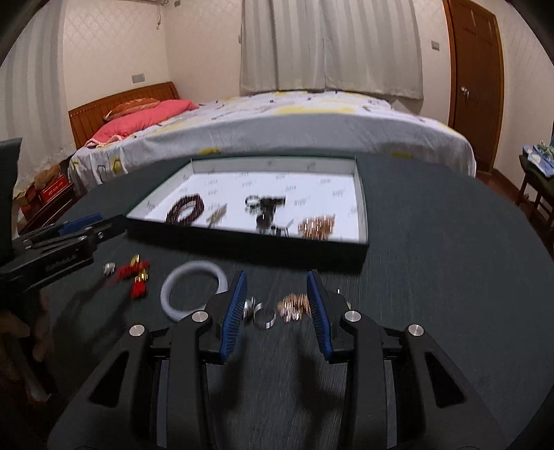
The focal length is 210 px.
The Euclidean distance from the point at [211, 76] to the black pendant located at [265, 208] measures 216.9 cm.
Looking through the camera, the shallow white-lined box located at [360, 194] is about 25.9 cm away.
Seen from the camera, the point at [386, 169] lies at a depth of 39.0 cm.
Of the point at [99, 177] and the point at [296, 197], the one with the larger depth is the point at [99, 177].
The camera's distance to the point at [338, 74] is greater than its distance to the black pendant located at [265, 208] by 115.9 cm.
